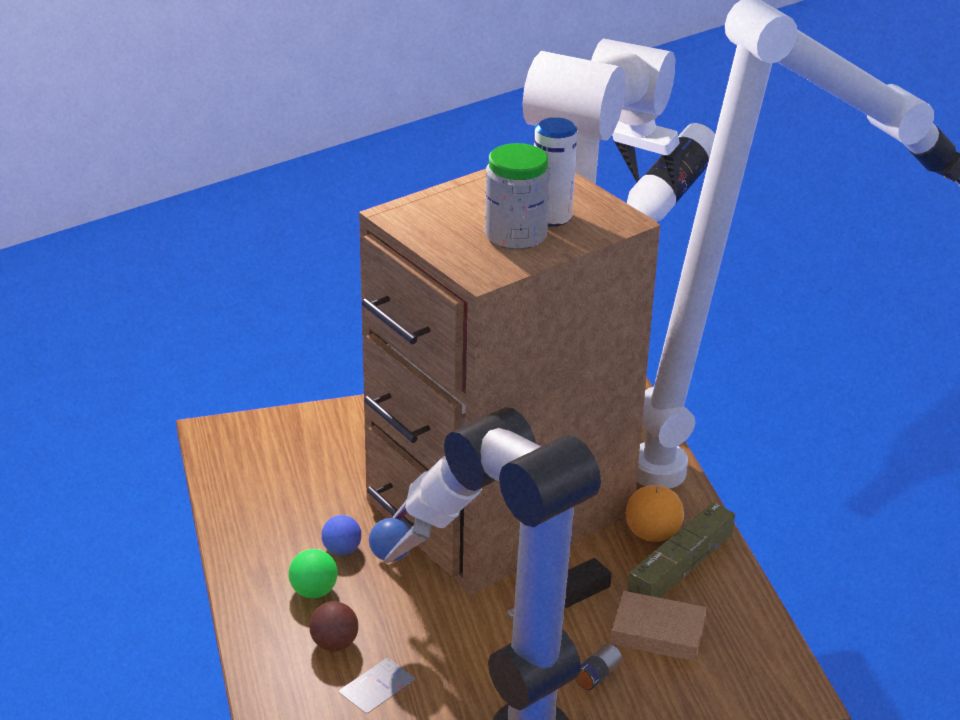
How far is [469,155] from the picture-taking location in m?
4.770

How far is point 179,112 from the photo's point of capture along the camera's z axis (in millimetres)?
4426

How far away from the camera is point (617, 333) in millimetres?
2200

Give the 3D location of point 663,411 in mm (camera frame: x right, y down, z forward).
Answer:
(267, 75, 2404)

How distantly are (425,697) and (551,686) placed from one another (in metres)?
0.233

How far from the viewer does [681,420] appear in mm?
2409

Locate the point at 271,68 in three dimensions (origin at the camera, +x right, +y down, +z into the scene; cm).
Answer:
(-57.2, -80.0, 454.1)

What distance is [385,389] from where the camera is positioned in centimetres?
224.5

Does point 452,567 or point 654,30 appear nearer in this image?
point 452,567

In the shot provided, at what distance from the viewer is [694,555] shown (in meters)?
2.307

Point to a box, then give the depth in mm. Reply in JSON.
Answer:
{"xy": [658, 625], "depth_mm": 2191}

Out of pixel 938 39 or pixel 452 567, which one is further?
pixel 938 39

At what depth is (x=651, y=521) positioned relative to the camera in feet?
7.626

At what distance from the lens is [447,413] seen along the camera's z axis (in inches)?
83.77

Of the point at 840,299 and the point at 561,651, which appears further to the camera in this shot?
the point at 840,299

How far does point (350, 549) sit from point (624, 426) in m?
0.419

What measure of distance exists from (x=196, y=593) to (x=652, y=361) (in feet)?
4.160

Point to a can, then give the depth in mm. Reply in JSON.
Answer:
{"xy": [560, 165], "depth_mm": 2087}

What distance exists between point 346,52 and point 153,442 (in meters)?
1.519
